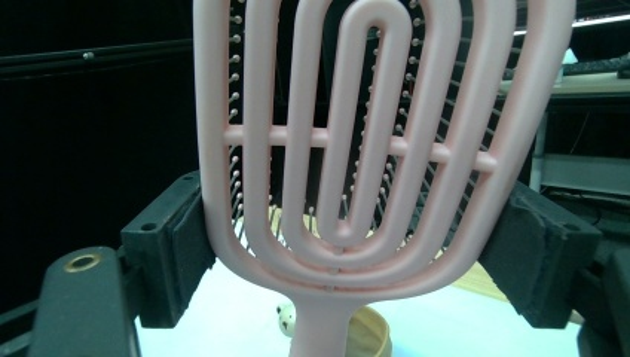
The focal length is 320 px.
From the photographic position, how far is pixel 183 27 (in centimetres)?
113.5

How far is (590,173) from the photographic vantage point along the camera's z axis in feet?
4.280

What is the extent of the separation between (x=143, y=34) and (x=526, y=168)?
5.215 ft

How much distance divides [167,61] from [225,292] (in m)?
0.952

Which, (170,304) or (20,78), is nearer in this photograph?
(170,304)

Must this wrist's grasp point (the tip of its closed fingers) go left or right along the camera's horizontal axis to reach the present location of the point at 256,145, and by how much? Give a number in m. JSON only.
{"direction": "left", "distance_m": 0.021}

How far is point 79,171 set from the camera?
0.918 meters

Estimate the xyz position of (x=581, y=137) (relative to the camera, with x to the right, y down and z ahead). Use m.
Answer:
(1.085, -0.165, 1.301)

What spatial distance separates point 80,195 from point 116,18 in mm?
533

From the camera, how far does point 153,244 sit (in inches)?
2.59

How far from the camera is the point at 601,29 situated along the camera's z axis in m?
1.118

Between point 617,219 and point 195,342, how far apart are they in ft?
6.249

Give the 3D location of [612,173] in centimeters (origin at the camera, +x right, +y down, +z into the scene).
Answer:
(117.5, -2.0, 126.4)

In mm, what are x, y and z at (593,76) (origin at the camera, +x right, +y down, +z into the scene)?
(857, -312, 985)

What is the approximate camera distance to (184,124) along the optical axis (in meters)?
1.203

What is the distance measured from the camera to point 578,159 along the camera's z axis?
132.0 cm

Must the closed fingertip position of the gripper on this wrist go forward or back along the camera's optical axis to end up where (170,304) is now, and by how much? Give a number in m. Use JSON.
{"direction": "back", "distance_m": 0.042}

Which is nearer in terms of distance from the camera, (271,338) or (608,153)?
(271,338)

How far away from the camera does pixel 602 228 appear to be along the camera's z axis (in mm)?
1456

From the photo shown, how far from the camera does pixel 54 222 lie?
0.889m

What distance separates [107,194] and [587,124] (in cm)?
177.4

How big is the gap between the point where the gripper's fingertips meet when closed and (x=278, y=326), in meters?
0.298

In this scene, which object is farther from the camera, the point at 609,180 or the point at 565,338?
the point at 609,180

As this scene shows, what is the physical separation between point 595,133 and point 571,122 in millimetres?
88

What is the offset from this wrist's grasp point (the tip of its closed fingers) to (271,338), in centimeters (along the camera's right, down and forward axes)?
(-5.6, 16.6, 23.4)

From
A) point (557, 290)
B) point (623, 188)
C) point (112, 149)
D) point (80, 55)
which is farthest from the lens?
point (623, 188)

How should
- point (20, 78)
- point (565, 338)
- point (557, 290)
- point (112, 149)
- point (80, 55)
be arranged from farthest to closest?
point (112, 149) → point (80, 55) → point (20, 78) → point (565, 338) → point (557, 290)
